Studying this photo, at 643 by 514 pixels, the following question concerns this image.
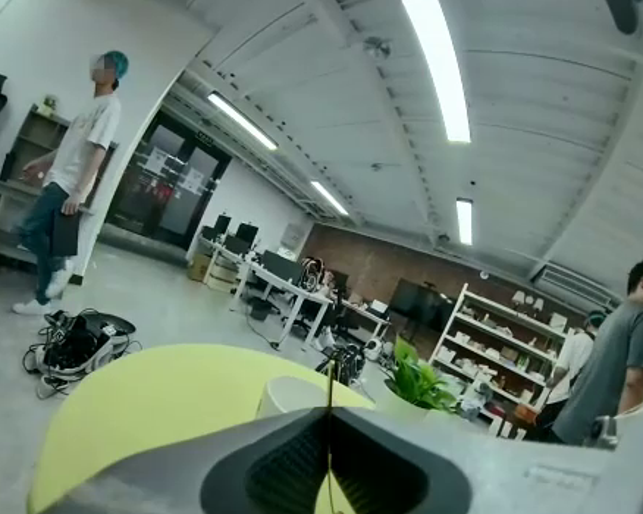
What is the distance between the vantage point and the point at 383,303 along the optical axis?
14.373ft

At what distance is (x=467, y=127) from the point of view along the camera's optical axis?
1.448 metres

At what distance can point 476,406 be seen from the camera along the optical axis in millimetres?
2399

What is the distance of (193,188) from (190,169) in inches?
15.52

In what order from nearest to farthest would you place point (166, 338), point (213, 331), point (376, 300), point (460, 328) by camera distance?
point (166, 338), point (213, 331), point (460, 328), point (376, 300)

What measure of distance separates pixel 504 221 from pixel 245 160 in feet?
15.080

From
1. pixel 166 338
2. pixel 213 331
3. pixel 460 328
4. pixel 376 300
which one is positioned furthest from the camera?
pixel 376 300

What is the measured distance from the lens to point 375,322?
4304 millimetres

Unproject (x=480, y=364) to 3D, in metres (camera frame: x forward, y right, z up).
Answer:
(2.877, 2.621, -1.669)

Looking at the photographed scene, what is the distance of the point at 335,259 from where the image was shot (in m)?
5.379

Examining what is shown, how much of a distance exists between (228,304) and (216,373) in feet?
9.936

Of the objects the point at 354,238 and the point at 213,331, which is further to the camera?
the point at 354,238

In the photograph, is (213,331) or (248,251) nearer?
(213,331)

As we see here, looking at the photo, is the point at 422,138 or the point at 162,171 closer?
the point at 422,138

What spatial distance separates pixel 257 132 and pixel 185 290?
238.2 centimetres

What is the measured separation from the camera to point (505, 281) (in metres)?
3.393

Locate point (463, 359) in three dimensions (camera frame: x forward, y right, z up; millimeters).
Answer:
(3096, 2404, -1642)

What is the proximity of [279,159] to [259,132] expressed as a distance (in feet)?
4.931

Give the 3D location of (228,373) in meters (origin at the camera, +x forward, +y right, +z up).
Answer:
(0.370, -0.182, -0.221)

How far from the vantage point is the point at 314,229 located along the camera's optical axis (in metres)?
6.051

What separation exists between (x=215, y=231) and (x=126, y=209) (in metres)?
1.793

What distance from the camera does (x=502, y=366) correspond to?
274.3 cm

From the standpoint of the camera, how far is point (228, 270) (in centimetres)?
376.3
